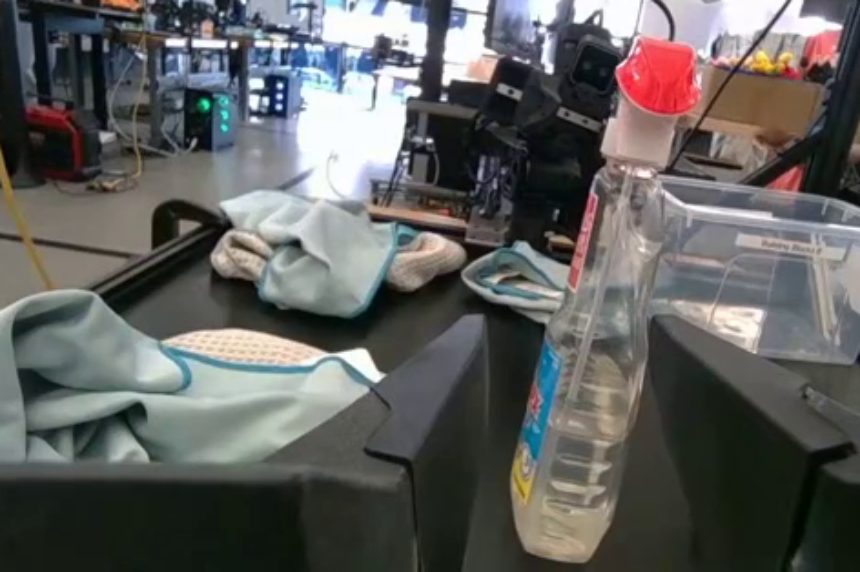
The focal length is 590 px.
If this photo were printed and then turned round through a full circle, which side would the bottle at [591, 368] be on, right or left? right
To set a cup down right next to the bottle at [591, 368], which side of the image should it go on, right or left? right
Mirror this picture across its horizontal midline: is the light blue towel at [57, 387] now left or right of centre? left
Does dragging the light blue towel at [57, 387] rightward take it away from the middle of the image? no
